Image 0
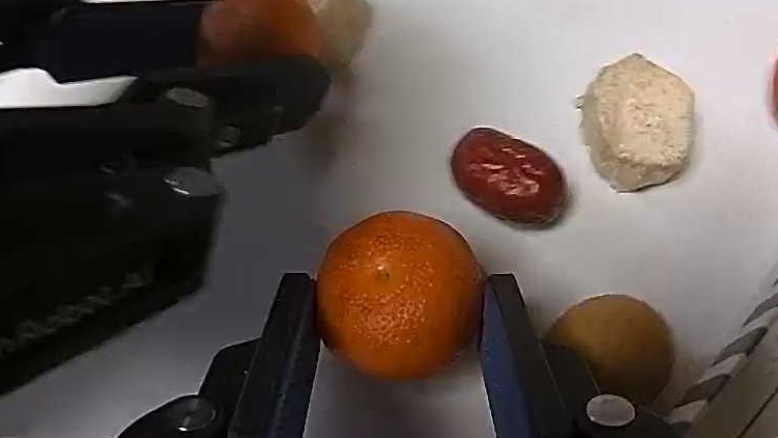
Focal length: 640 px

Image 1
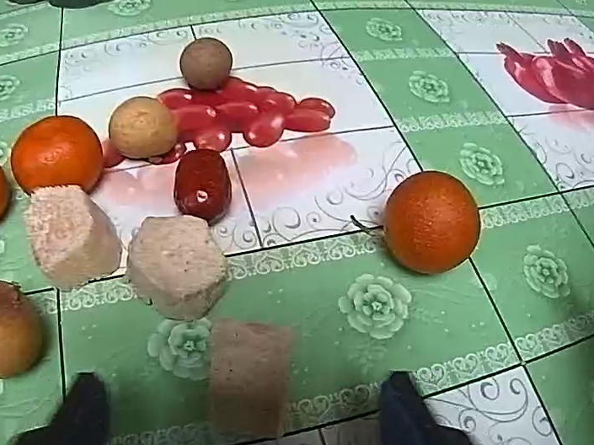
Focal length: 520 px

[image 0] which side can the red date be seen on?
Right.
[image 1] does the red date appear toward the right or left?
Left.
